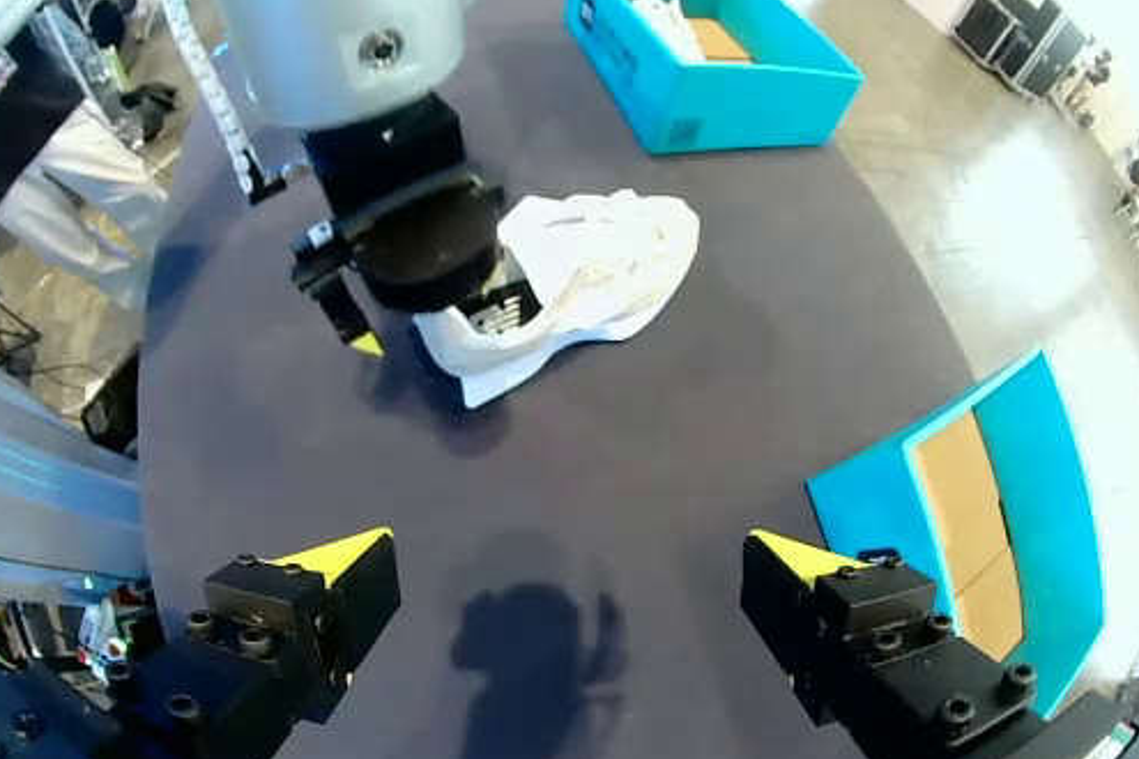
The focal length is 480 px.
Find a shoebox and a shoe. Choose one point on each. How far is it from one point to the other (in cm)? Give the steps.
Shoebox: pixel (778, 95), depth ≈ 48.6 cm
Shoe: pixel (594, 267), depth ≈ 36.5 cm
Gap across the image ≈ 34.4 cm
Depth gap = 48.6 − 36.5 = 12.1 cm
Total distance = √(gap across the image² + depth gap²) = √(34.4² + 12.1²) = 36.5 cm
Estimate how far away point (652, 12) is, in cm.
52.8
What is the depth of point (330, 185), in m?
0.180
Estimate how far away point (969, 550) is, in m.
0.390
